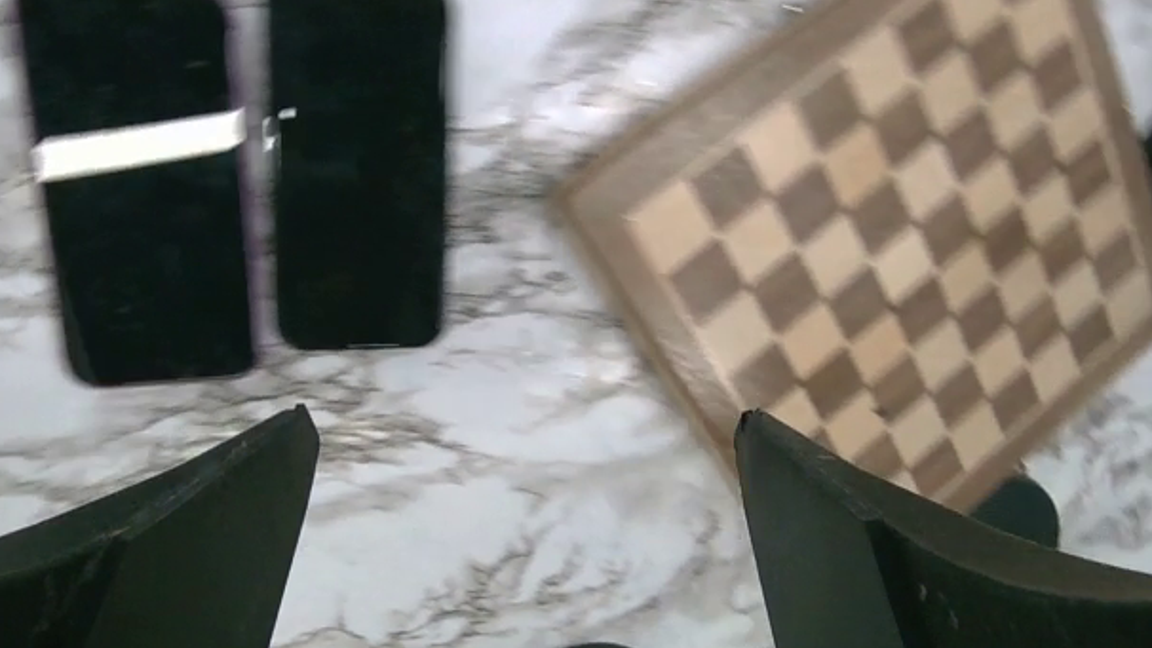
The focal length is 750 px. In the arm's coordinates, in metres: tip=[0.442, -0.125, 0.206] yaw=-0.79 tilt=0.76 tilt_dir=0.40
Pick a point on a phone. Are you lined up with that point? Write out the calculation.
Phone: pixel (354, 128)
Where the gripper would land, going straight down: (402, 310)
Gap right in the image: about -0.016 m
Gap up in the image: about 0.073 m
Image right, in the arm's axes = (cos(yaw), sin(yaw)) = (cos(-0.79), sin(-0.79)) = (0.704, -0.710)
Image up, in the arm's axes = (-sin(yaw), cos(yaw)) = (0.710, 0.704)
Move = gap right * image right + gap up * image up = -0.016 * (0.704, -0.710) + 0.073 * (0.710, 0.704) = (0.041, 0.063) m
Goal = tip + move = (0.442, -0.125) + (0.041, 0.063) = (0.483, -0.062) m
Distance to move = sqrt(0.041^2 + 0.063^2) = 0.075 m
Lined up (within 0.02 m)? 0.075 >= 0.02, so no
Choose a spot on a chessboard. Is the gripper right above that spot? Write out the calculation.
Chessboard: pixel (883, 240)
Where the gripper would land, going straight down: (402, 310)
Gap right in the image: about 0.228 m
Gap up in the image: about 0.024 m
Image right, in the arm's axes = (cos(yaw), sin(yaw)) = (cos(-0.79), sin(-0.79)) = (0.704, -0.710)
Image up, in the arm's axes = (-sin(yaw), cos(yaw)) = (0.710, 0.704)
Move = gap right * image right + gap up * image up = 0.228 * (0.704, -0.710) + 0.024 * (0.710, 0.704) = (0.178, -0.145) m
Goal = tip + move = (0.442, -0.125) + (0.178, -0.145) = (0.620, -0.270) m
Distance to move = sqrt(0.178^2 + (-0.145)^2) = 0.230 m
Lined up (within 0.02 m)? 0.230 >= 0.02, so no
